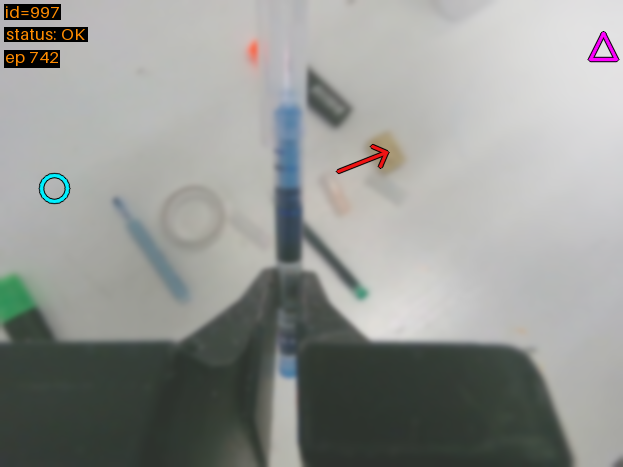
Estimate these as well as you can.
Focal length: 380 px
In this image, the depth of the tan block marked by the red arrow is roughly 33.5 cm.
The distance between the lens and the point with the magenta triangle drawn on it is 37.6 cm.
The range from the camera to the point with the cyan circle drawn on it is 31.9 cm.
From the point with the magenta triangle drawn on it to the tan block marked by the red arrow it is 25.5 cm.
